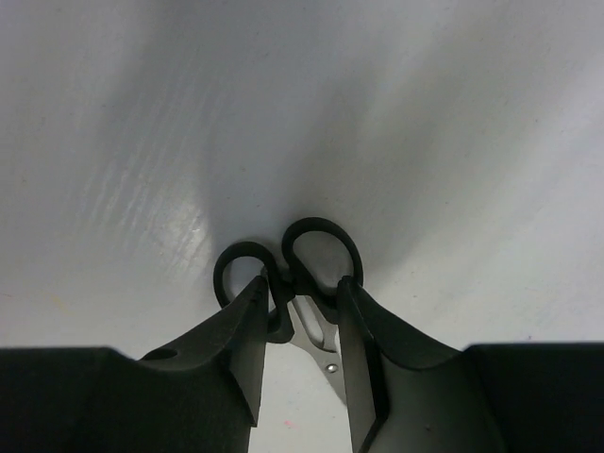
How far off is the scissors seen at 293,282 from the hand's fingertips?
0.4 cm
